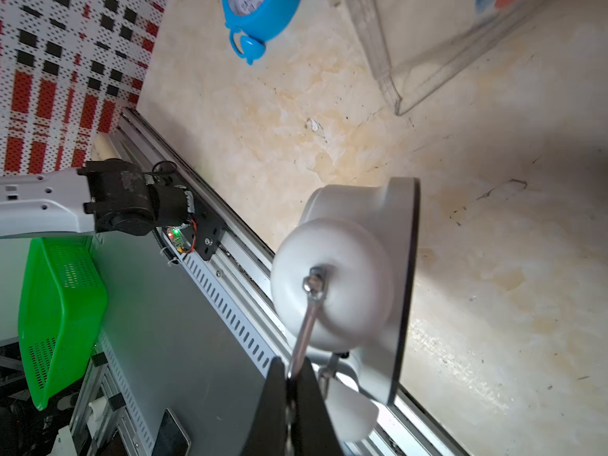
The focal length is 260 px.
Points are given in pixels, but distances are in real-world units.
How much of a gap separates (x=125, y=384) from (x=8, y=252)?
1.374ft

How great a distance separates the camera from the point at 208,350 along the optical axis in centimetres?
40.5

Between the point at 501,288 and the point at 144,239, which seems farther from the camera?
the point at 144,239

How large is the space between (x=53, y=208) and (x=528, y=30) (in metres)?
0.473

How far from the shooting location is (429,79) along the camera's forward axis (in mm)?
256

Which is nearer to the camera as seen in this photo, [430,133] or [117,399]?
[430,133]

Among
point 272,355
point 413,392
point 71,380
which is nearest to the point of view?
point 413,392

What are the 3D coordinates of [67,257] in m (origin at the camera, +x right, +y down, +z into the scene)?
(-0.550, 0.063, 0.561)

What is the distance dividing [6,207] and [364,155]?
376 mm

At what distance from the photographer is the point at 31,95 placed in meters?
0.432

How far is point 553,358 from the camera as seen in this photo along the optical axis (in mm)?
221

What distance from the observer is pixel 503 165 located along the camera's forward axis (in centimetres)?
23.3

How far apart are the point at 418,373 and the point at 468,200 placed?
15.9 cm

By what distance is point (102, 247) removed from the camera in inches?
23.09

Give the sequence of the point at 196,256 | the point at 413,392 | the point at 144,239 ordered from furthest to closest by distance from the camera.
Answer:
the point at 144,239, the point at 196,256, the point at 413,392

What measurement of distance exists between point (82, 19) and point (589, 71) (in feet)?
2.228

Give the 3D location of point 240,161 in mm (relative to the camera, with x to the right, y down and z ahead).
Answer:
(-95, -90, 377)

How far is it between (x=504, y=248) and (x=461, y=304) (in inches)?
2.22

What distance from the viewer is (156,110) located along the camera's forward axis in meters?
0.480

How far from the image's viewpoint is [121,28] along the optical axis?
468 mm

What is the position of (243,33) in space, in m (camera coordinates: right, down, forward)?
(-0.089, -0.263, 0.372)

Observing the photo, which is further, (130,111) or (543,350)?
(130,111)

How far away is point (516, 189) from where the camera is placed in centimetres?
22.9
